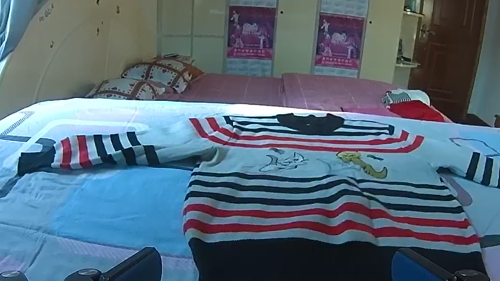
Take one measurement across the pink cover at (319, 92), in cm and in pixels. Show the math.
Physical size ≈ 60.1 cm
Endpoints: (284, 89), (382, 98)
Apparent size = sqrt((382 - 284)^2 + (98 - 89)^2) = 98 px
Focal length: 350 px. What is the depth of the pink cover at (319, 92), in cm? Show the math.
Depth = focal length * physical size / apparent size = 350 * 60.1 / 98 = 214.6 cm
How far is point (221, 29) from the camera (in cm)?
286.5
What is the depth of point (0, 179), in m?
0.487
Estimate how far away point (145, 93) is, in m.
1.539
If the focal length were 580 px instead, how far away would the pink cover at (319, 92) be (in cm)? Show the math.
Depth = focal length * physical size / apparent size = 580 * 60.1 / 98 = 355.7 cm
